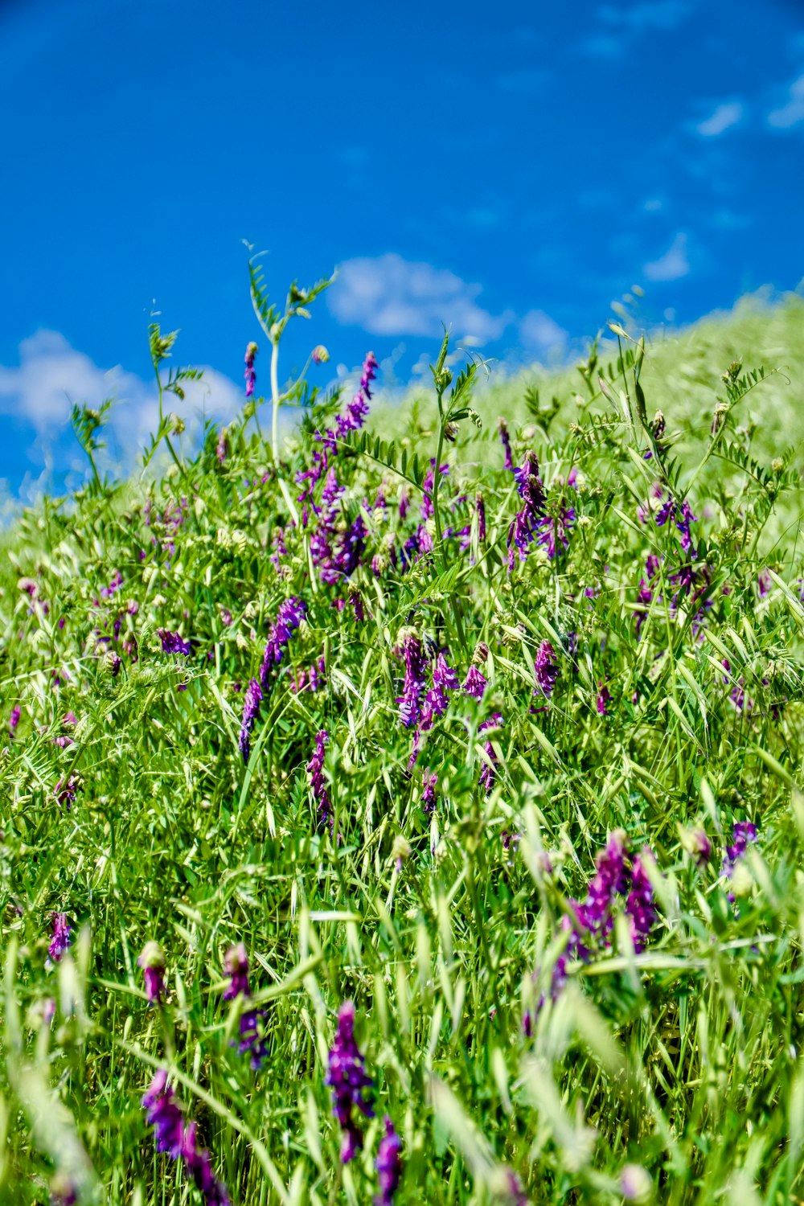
Can you tell if the slender stem at x=275, y=399 is more than 60 centimetres away from the camera? (yes/no) yes
How far is the point at x=674, y=526 from where the picture was taken? 76.9 centimetres
Which is further off, the point at x=404, y=700 or the clump of purple blooms at x=349, y=1082? the point at x=404, y=700
camera to the point at x=162, y=897 distance pls 64.6 centimetres
Can you tell how far the point at x=88, y=781 is from the camera? 73.7 centimetres
How long would a straight line from the slender stem at x=275, y=399 to the clump of purple blooms at x=349, y=1082 be? 56.0 centimetres
